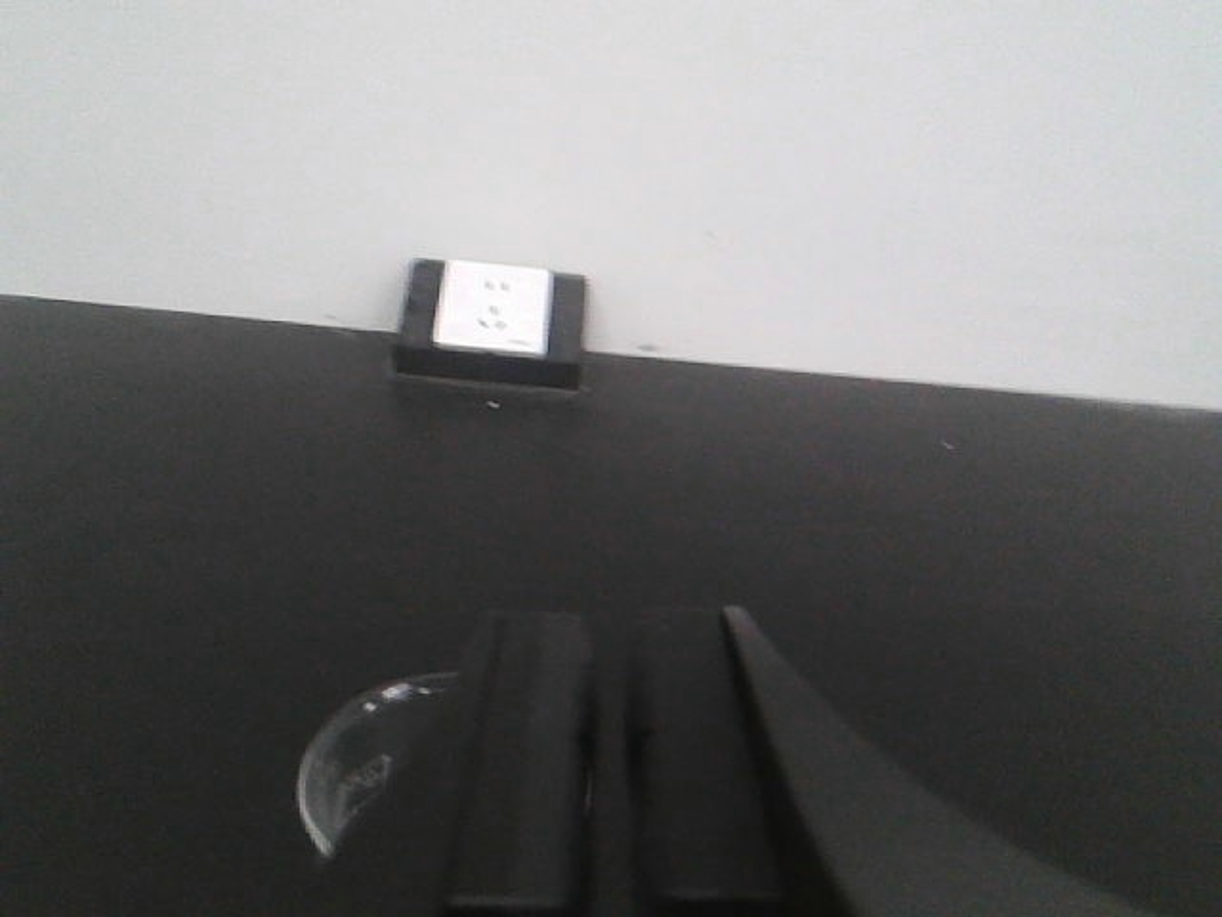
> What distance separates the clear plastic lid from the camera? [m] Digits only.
0.268
